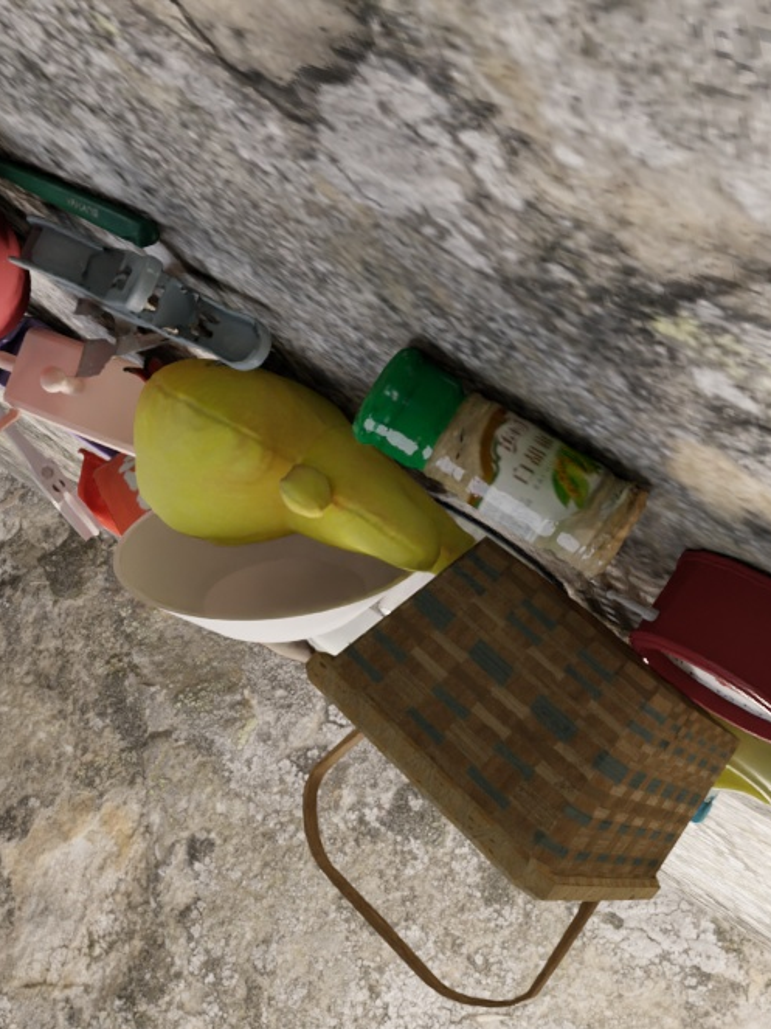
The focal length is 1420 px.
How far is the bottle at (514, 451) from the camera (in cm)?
54.3
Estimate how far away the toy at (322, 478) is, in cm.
70.8
